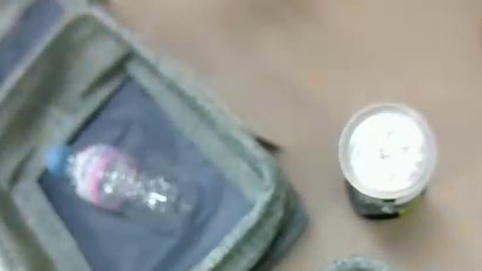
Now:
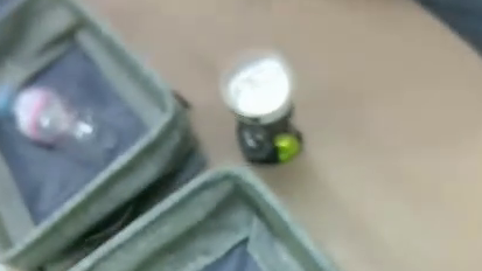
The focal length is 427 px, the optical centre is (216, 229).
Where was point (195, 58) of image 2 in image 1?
[276, 85]
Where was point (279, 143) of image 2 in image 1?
hidden
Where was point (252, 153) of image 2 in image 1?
[366, 209]
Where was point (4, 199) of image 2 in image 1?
out of view
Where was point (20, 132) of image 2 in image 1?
[80, 196]
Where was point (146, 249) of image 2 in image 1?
out of view
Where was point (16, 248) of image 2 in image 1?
out of view
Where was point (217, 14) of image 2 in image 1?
[292, 24]
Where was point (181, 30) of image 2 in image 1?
[252, 49]
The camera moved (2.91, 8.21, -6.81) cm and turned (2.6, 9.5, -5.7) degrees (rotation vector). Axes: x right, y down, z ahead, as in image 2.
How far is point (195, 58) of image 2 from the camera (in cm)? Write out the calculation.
In image 1: (276, 85)
Lens distortion: too large to triangulate
Depth ≈ 48.0 cm
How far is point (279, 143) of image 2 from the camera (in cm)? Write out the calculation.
In image 1: hidden, so can't triangulate
Depth ≈ 38.2 cm
